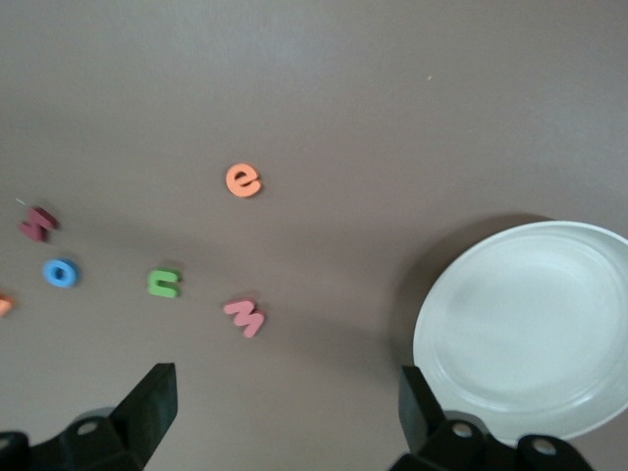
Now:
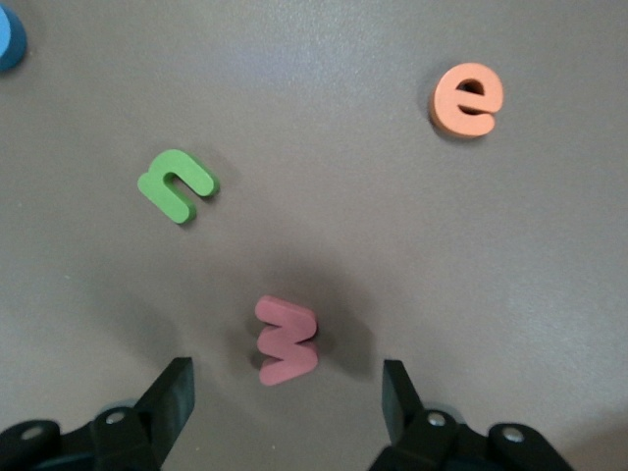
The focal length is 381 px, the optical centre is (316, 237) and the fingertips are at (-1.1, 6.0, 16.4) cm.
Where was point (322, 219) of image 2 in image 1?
[227, 260]
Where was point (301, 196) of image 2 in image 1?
[212, 256]
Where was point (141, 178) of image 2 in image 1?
[149, 288]
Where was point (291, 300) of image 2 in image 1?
[238, 298]
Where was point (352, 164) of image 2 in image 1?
[219, 230]
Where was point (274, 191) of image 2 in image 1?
[201, 261]
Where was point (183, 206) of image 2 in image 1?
[171, 290]
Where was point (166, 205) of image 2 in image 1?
[165, 293]
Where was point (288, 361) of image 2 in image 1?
[252, 323]
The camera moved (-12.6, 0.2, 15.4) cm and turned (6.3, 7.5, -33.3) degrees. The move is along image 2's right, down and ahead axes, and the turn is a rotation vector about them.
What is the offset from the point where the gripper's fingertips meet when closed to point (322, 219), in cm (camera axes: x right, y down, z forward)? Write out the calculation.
Same point in image 1: (227, 260)
Lens distortion: small
Corrected for the turn = (227, 260) rotated by (-6.3, -7.5, 33.3) degrees = (165, 232)
Parallax in x = 165 − 322 = -157 px
Pixels from centre = 165 − 316 = -151 px
Depth = (focal length × move right − pixels from centre × move ahead) / parallax = (381 × (-12.6) − (-151) × 15.4) / (-157) = (-4800.6 − (-2325.4)) / (-157) = -2475.2 / (-157) = 15.8 cm
Right of the camera = (x − centre x) × depth / focal length = (322 − 316) × 15.8 / 381 = 0.2 cm
Down from the camera = (y − centre y) × depth / focal length = (219 − 237) × 15.8 / 381 = -0.7 cm
From the fingertips = (right, down, depth) − fingertips = (0.2, -0.7, 15.8) − (-1.1, 6.0, 16.4) = (1.3, -6.7, -0.6) cm
Between the fingers? no
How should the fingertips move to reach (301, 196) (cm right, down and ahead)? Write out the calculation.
Same point in image 1: (212, 256)
Lens distortion: small
Corrected for the turn = (212, 256) rotated by (-6.3, -7.5, 33.3) degrees = (153, 220)
Parallax in x = 153 − 301 = -148 px
Pixels from centre = 153 − 316 = -163 px
Depth = (focal length × move right − pixels from centre × move ahead) / parallax = (381 × (-12.6) − (-163) × 15.4) / (-148) = (-4800.6 − (-2510.2)) / (-148) = -2290.4 / (-148) = 15.5 cm
Right of the camera = (x − centre x) × depth / focal length = (301 − 316) × 15.5 / 381 = -0.6 cm
Down from the camera = (y − centre y) × depth / focal length = (196 − 237) × 15.5 / 381 = -1.7 cm
From the fingertips = (right, down, depth) − fingertips = (-0.6, -1.7, 15.5) − (-1.1, 6.0, 16.4) = (0.5, -7.7, -0.9) cm
Between the fingers? no
